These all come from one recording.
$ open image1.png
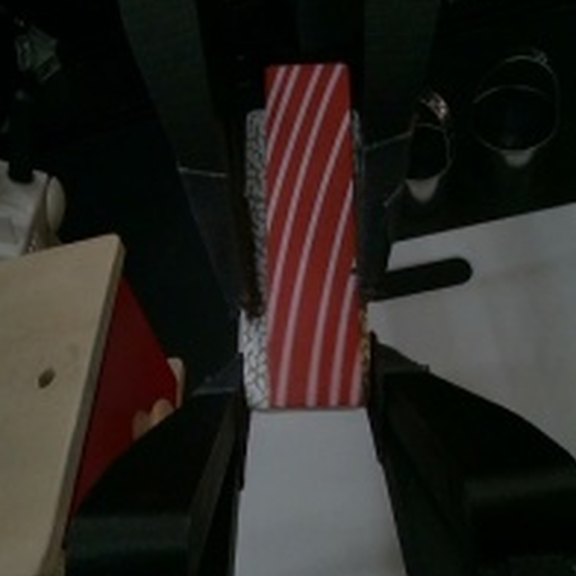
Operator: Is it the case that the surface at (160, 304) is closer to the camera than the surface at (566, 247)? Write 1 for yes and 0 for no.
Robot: 0
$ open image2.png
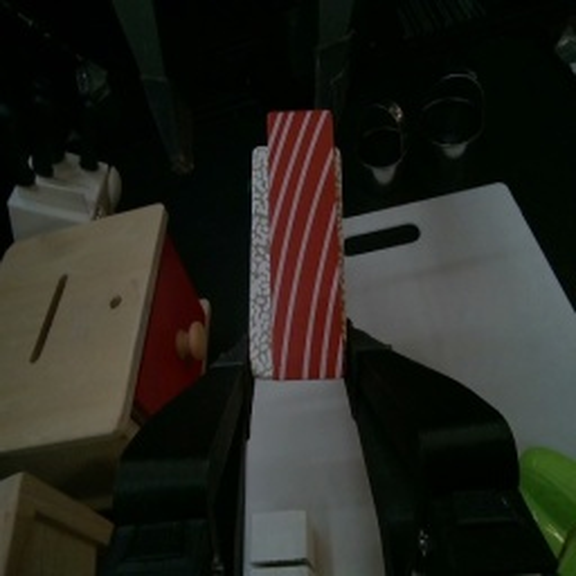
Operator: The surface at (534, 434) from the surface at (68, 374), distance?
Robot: 284 millimetres
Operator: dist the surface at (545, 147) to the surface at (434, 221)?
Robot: 130 millimetres
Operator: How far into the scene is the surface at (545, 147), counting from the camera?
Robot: 338 millimetres
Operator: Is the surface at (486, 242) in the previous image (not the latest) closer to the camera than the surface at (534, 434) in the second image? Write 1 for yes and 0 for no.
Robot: 0
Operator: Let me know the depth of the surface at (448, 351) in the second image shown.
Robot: 261 millimetres
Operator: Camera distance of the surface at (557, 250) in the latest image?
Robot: 283 millimetres
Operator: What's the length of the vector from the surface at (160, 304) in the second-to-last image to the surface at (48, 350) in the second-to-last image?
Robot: 137 millimetres
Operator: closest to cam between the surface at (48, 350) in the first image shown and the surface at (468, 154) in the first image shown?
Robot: the surface at (48, 350) in the first image shown
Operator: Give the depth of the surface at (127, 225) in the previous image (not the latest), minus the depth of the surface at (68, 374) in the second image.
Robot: 204 millimetres
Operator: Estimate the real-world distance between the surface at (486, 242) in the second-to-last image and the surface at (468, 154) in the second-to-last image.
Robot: 71 millimetres
